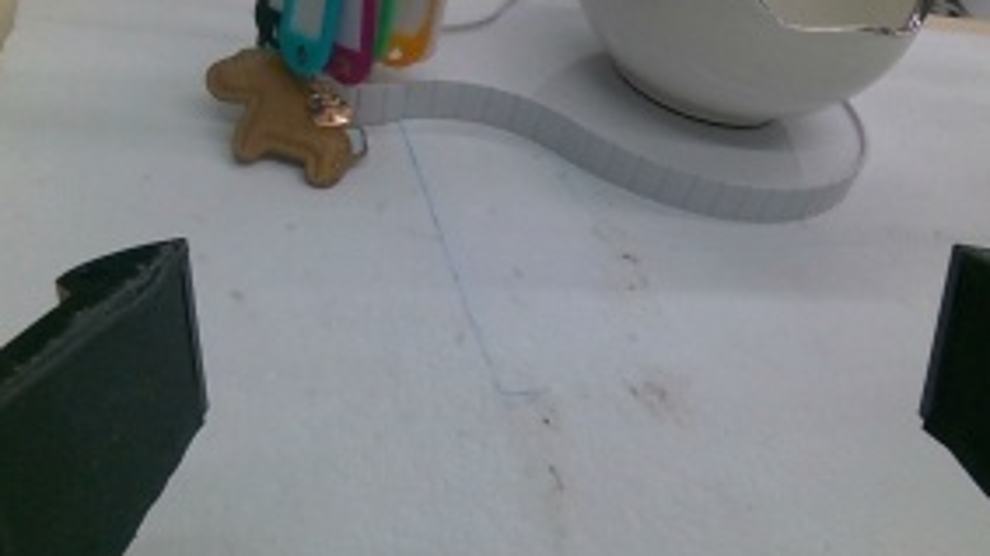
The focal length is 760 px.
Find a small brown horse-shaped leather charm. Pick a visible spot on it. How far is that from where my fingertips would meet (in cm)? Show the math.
Where the fingertips would meet: at (551, 280), depth ≈ 11.4 cm
Small brown horse-shaped leather charm: at (253, 82), depth ≈ 24.6 cm
Forward = object depth - fingertip depth = 24.6 - 11.4 = 13.2 cm
Right of the fingertips ≈ -8.5 cm
Down from the fingertips ≈ -5.6 cm
Straight-line distance = √(forward² + right² + down²) = √(13.2² + (-8.5)² + (-5.6)²) = 16.7 cm
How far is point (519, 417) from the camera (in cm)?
18.8
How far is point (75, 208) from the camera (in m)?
0.21
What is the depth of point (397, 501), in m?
0.16
